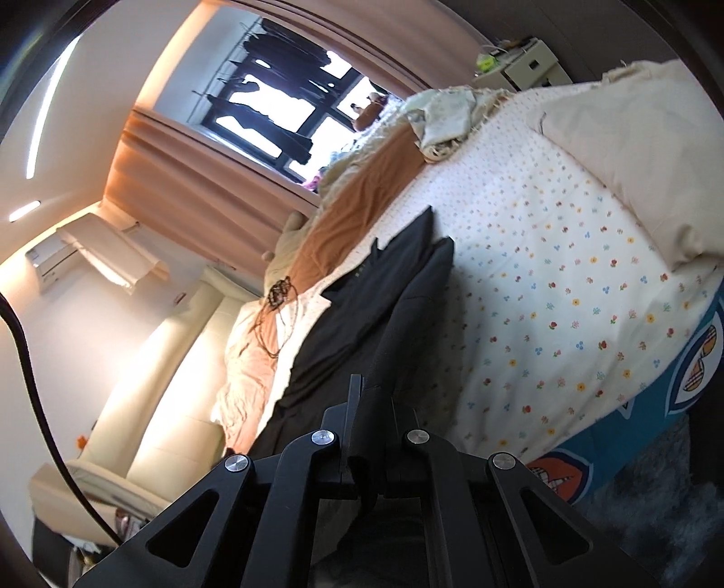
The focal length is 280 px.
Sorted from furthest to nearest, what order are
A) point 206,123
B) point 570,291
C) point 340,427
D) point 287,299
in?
point 206,123 > point 287,299 > point 570,291 > point 340,427

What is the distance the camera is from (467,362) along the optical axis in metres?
0.262

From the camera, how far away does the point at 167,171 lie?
4.596 ft

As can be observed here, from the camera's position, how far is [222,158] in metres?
1.414

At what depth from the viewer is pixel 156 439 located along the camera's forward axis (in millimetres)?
888

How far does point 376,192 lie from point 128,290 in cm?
149.2

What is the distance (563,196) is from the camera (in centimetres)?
25.0

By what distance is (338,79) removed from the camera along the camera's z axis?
1.765 m

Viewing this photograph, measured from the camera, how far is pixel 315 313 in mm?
937

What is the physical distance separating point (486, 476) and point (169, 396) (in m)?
1.499

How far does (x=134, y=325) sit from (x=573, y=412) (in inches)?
76.49

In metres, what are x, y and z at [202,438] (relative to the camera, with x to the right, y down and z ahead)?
(-0.765, 0.589, 1.041)

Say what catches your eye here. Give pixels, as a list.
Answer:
- cream pillow [634, 149]

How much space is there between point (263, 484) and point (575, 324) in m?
0.235

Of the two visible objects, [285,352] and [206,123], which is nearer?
[285,352]

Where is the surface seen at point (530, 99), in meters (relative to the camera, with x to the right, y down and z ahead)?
(0.391, -0.505, 0.431)

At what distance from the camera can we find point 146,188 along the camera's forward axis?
145.7cm

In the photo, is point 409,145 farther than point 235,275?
No
